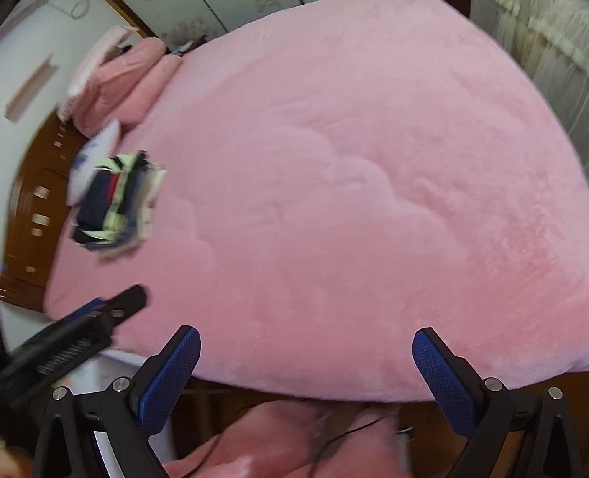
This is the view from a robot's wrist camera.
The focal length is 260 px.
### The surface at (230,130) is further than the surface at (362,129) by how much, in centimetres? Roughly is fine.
13

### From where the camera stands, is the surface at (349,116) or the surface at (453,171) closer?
surface at (453,171)

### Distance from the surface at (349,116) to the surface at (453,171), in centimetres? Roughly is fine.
29

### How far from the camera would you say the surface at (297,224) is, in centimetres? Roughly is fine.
54

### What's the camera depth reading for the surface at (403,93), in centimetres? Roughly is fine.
57

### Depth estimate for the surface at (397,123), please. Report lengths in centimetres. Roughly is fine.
55

